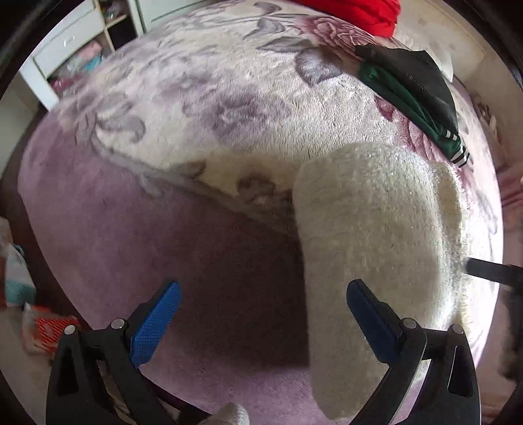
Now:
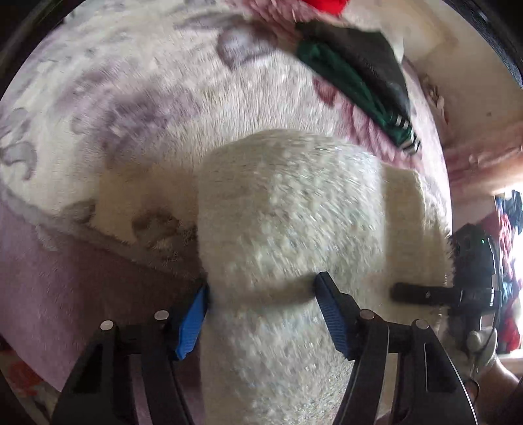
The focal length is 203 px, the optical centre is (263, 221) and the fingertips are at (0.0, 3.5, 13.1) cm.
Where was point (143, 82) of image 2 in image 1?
[241, 87]
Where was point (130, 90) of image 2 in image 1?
[232, 91]
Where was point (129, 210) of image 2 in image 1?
[234, 172]
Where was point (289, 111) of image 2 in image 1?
[357, 120]
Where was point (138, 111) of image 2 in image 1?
[241, 108]
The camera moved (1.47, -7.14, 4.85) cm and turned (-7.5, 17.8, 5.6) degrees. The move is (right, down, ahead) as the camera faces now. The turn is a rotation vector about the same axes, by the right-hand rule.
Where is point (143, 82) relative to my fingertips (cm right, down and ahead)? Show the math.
In image 1: (241, 87)
Lens distortion: too large to triangulate
Estimated depth ≈ 17.2 cm
Right of the camera ≈ -14.8 cm
Down from the camera ≈ -17.2 cm
Offset = (right, down, depth) - fingertips = (-14.8, -17.2, 17.2) - (0.0, 3.5, 13.1) = (-14.8, -20.7, 4.1) cm
Between the fingers? no
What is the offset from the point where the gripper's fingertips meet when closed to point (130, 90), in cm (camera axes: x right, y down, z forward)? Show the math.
In image 1: (232, 91)
Lens distortion: too large to triangulate
Estimated depth ≈ 16.6 cm
Right of the camera ≈ -16.0 cm
Down from the camera ≈ -15.9 cm
Offset = (right, down, depth) - fingertips = (-16.0, -15.9, 16.6) - (0.0, 3.5, 13.1) = (-16.0, -19.4, 3.5) cm
Between the fingers? no
